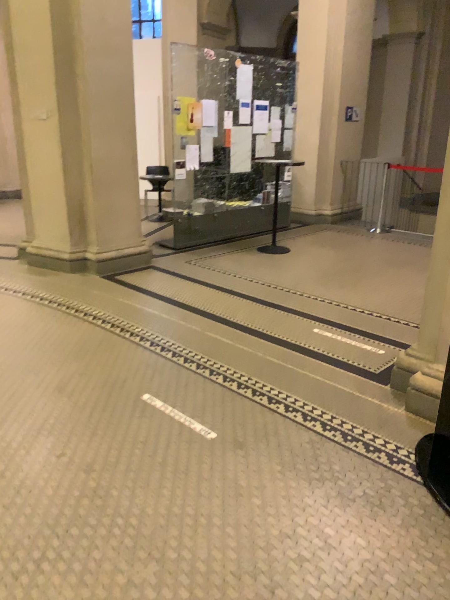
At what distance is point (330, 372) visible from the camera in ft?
10.6

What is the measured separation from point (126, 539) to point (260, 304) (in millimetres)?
2763

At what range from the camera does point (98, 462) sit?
2328 mm

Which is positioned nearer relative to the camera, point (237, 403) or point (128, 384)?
point (237, 403)

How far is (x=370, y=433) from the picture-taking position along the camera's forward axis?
8.43 feet

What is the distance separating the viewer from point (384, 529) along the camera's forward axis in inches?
77.3

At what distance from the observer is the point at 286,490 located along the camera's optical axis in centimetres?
217

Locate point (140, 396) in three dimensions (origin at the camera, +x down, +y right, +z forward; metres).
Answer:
(0.60, -0.49, 2.92)

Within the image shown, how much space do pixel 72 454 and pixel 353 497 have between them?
1.30 meters

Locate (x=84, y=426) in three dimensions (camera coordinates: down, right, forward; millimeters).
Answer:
(694, -727, 2600)

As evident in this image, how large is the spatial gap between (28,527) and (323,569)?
1136 millimetres

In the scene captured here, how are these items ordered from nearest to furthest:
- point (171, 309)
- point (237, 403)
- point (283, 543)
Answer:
1. point (283, 543)
2. point (237, 403)
3. point (171, 309)

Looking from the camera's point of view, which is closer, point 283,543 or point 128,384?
point 283,543

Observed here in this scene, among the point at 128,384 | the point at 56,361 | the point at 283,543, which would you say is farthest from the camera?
the point at 56,361

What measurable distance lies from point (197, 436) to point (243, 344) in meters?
1.20

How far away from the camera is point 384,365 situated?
10.8ft

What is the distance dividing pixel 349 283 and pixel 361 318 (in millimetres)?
954

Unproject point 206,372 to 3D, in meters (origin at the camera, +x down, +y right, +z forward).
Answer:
(0.51, -0.12, 3.23)

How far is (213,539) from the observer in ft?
6.25

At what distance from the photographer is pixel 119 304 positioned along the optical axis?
437 cm

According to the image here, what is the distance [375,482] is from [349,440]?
0.32 meters

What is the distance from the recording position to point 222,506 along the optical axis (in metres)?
2.07
